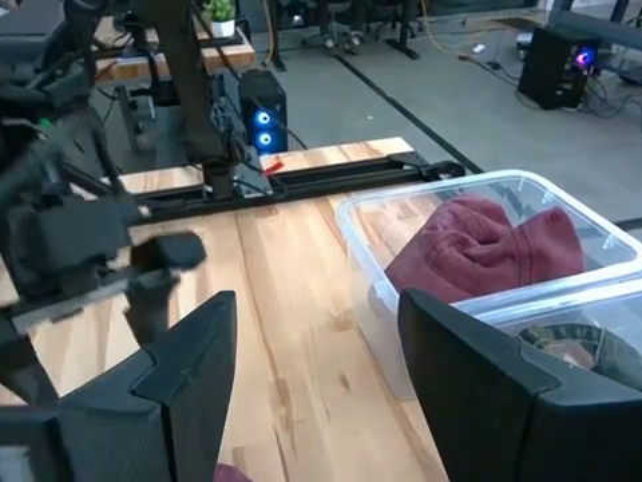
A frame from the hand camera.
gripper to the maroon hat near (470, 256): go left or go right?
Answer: Hmm, right.
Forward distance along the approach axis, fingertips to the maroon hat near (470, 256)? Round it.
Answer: 27 centimetres more.
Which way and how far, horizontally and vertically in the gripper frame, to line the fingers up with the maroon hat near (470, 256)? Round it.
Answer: You'd move 16 centimetres to the right and 10 centimetres down.
